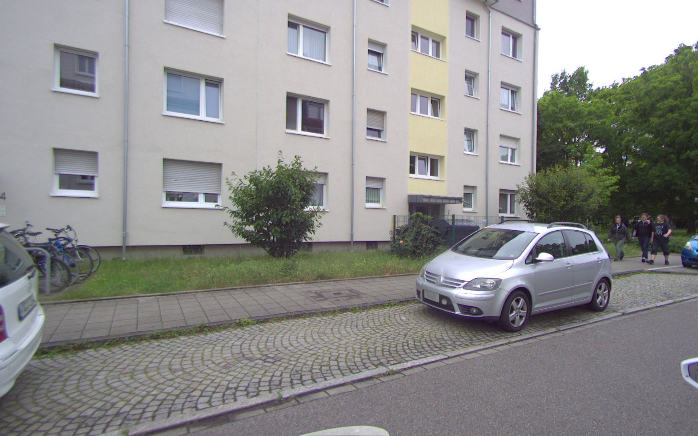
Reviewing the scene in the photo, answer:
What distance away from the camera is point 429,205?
17.5 m

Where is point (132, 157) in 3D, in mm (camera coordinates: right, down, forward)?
(-6479, -1802, 10593)

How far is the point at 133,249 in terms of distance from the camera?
35.4 ft

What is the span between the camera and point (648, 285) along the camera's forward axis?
890 cm

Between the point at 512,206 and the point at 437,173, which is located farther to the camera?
the point at 512,206

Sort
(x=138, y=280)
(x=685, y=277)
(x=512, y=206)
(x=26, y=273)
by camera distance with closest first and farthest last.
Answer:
1. (x=26, y=273)
2. (x=138, y=280)
3. (x=685, y=277)
4. (x=512, y=206)

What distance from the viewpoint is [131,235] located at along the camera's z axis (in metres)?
10.6

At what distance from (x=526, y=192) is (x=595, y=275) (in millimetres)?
11614

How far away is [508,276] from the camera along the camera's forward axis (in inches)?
211

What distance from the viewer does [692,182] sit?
88.6 ft

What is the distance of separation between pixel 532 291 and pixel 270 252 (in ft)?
22.3

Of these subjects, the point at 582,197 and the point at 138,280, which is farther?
the point at 582,197

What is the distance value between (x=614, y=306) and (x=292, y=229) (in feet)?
23.7

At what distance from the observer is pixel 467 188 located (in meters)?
18.1

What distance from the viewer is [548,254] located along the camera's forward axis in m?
5.55

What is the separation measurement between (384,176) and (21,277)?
13.0m

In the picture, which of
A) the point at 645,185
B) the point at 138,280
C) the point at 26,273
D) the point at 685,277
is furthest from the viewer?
the point at 645,185

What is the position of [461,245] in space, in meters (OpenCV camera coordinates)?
(2.13, 0.46, 6.94)

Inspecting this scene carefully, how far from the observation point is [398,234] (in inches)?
471

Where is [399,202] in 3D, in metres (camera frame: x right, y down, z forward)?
(2.08, -0.76, 15.68)

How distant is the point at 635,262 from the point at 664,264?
3.22 feet

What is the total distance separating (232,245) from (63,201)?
4.72m

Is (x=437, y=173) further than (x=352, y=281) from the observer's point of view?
Yes
